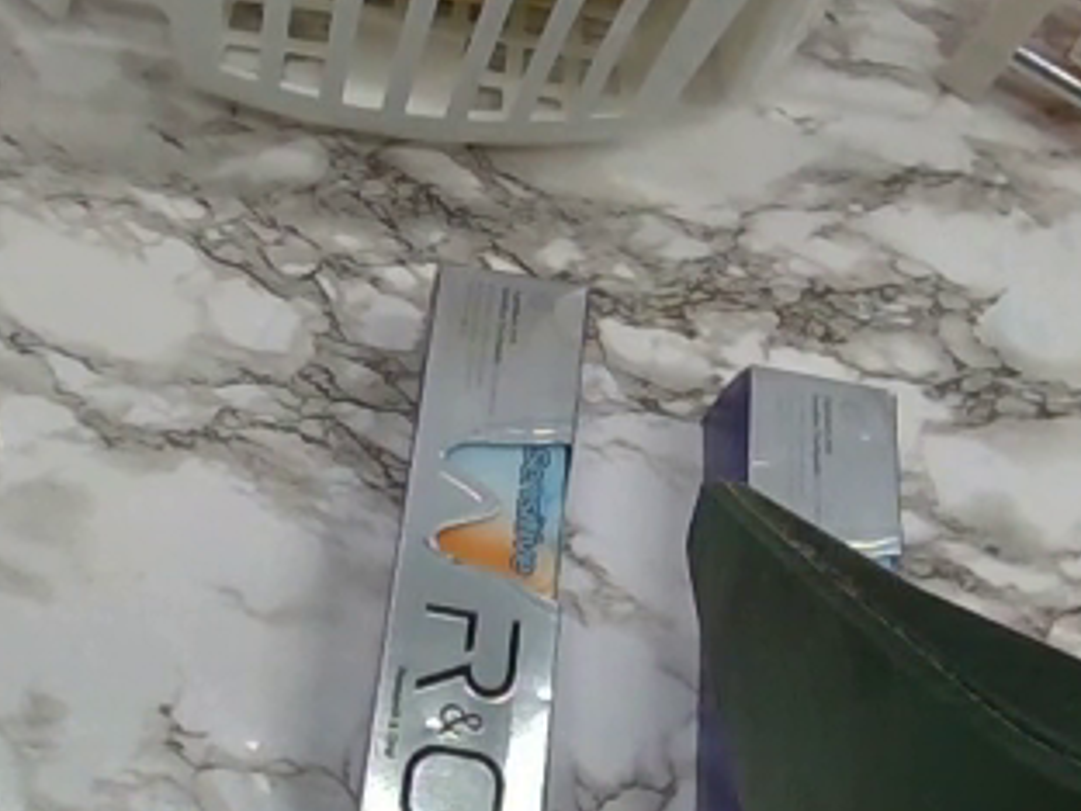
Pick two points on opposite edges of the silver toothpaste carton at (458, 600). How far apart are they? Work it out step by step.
Physical size ≈ 4.5 cm
Opposite edges: (392, 592), (557, 613)
Apparent size = √((557 − 392)² + (613 − 592)²) = 166 px
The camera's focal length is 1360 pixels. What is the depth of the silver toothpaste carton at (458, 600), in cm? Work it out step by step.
Depth = focal length × physical size / apparent size = 1360 × 4.5 / 166 = 36.9 cm
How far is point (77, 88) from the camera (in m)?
0.482
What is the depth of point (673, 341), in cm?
46.4
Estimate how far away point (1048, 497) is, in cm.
45.3
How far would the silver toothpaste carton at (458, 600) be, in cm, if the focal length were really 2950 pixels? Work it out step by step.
Depth = focal length × physical size / apparent size = 2950 × 4.5 / 166 = 80.0 cm
